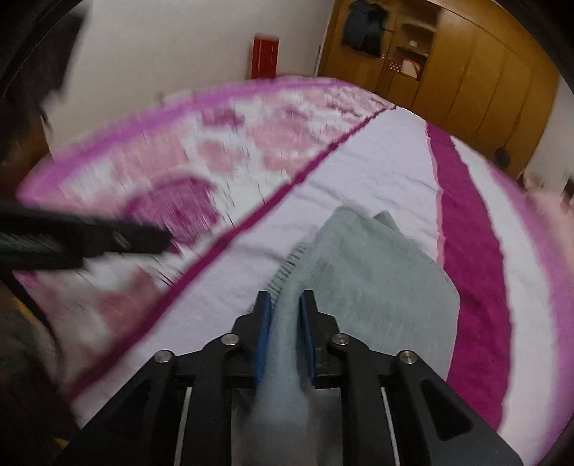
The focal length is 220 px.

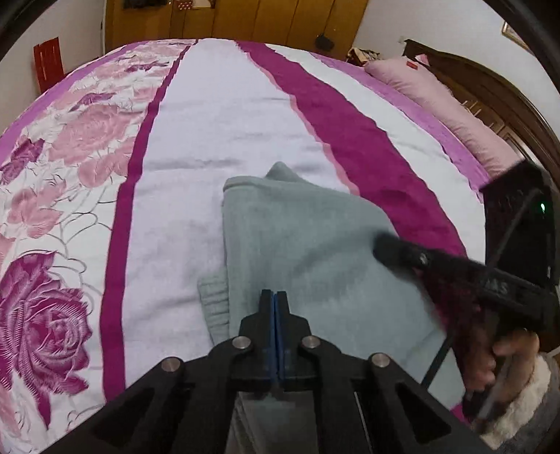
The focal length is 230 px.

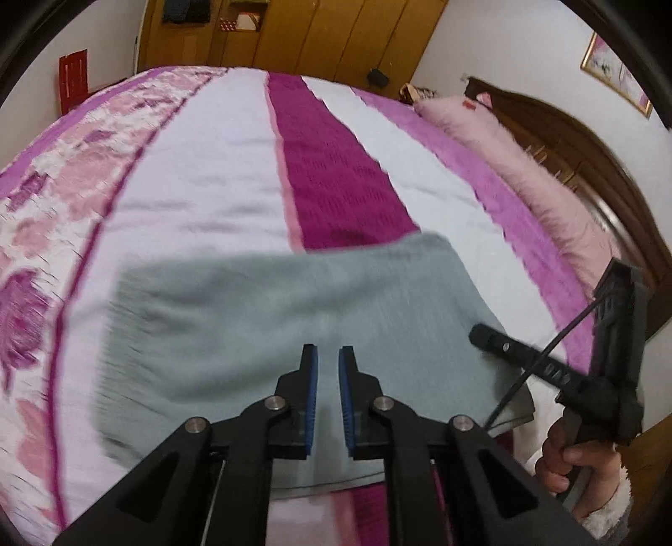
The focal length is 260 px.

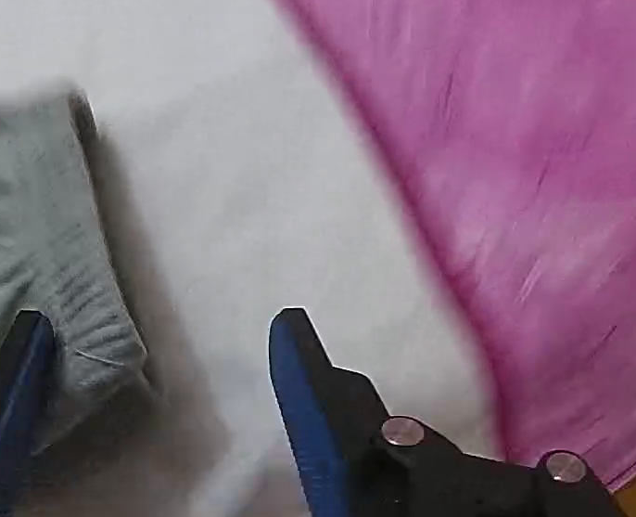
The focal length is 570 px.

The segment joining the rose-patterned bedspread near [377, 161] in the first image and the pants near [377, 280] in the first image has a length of 286 mm.
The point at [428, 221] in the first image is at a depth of 278 mm.
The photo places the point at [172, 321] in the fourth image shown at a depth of 165 mm.
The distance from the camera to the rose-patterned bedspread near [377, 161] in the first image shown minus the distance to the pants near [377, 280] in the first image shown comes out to 208 mm.
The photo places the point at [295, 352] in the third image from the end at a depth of 73 mm.
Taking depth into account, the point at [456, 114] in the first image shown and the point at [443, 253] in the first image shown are 2541 mm apart.
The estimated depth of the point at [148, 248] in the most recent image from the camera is 178 mm.
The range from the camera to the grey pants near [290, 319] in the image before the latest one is 176 mm.
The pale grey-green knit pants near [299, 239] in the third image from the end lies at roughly 137 mm from the camera.
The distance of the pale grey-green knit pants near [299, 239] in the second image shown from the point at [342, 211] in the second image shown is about 46 mm.
